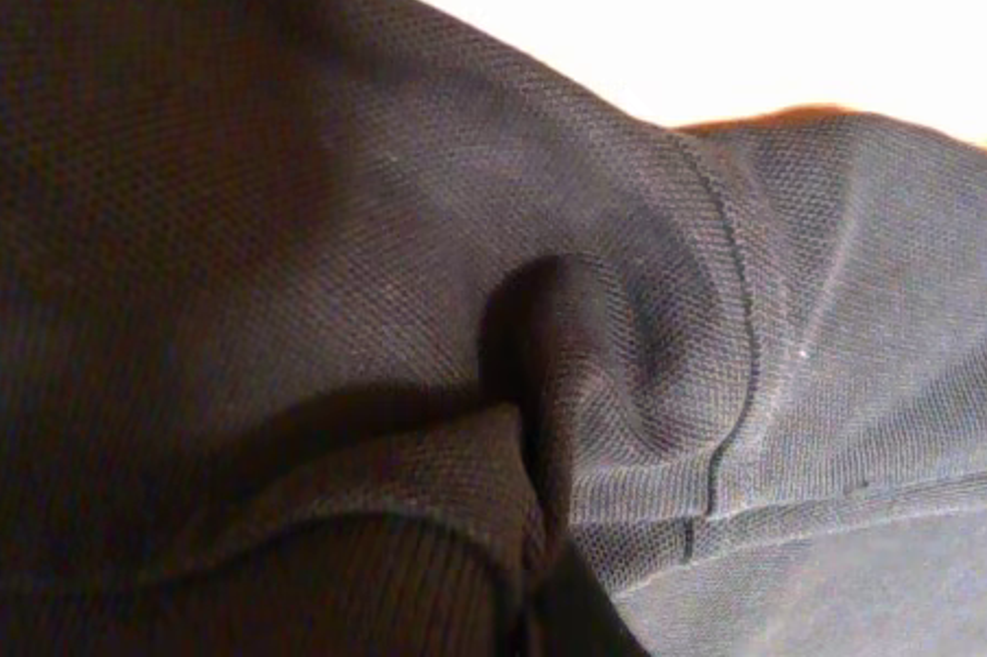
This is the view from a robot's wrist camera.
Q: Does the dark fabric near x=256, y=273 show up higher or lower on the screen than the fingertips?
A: higher
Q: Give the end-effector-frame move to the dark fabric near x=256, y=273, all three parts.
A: 2.5 centimeters to the left, 3.7 centimeters up, 0.0 centimeters back
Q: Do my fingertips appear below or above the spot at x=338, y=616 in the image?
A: above
